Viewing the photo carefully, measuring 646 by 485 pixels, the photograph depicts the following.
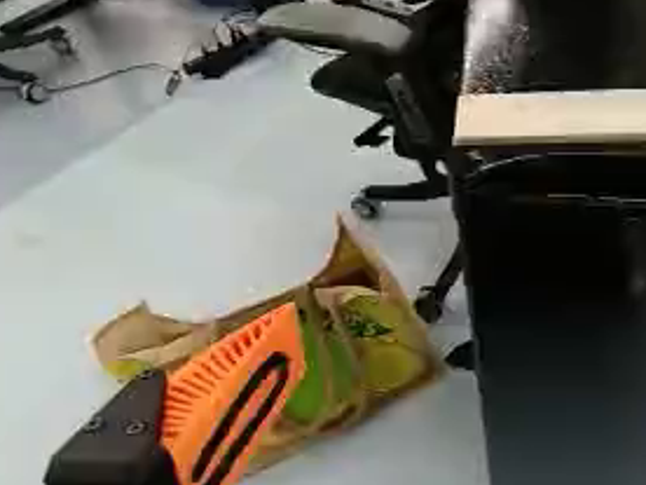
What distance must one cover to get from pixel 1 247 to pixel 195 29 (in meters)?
1.282

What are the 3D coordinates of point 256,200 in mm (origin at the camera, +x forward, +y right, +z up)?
(1662, -166, 118)

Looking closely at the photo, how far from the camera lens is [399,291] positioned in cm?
95.1

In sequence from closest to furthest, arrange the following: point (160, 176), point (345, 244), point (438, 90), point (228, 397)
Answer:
point (228, 397) → point (438, 90) → point (345, 244) → point (160, 176)

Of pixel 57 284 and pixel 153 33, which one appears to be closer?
pixel 57 284

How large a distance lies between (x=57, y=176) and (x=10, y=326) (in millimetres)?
584

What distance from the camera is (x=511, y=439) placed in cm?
49.5

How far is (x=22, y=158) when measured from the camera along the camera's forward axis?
2103 mm

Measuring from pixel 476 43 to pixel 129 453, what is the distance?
1.153ft

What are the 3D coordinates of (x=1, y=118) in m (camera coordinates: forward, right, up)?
(2.340, -1.053, 0.440)

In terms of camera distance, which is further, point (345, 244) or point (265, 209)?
point (265, 209)

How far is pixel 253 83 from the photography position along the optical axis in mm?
2160

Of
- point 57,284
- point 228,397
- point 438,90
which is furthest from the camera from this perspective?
point 57,284

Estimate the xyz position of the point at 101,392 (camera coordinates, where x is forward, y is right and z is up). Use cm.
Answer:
(133.2, -41.0, -29.2)

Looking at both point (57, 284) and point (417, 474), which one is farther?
point (57, 284)

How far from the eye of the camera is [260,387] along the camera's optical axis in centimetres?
17.4

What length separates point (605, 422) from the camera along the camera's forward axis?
0.445 meters

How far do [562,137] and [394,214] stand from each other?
1172 mm

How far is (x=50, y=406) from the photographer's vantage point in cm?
134.3

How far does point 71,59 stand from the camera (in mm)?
2624

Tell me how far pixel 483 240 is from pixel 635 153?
0.104 meters

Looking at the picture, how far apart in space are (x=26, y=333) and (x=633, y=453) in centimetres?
136.9

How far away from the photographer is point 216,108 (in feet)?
6.809
